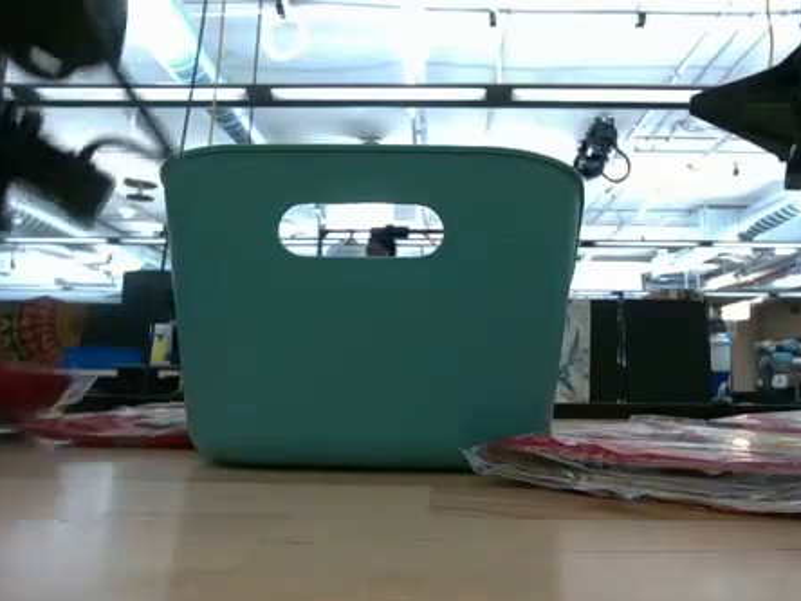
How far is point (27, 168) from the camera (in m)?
0.297
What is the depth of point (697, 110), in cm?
42.5
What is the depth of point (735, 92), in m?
0.407
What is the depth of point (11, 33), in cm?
25.8
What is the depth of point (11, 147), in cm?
29.2
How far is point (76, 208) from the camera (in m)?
0.309
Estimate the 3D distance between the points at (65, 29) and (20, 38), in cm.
2.6
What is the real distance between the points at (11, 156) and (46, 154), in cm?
1.5
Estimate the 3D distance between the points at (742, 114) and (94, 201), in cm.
41.0
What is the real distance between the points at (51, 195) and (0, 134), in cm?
3.5
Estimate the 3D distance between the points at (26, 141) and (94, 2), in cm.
8.2
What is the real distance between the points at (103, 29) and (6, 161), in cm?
8.4
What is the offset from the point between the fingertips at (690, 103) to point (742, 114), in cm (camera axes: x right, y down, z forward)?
2.2, 1.9, -3.0
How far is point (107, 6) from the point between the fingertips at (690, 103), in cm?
37.5
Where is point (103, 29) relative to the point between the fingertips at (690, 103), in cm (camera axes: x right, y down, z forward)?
-33.9, 2.7, -16.3
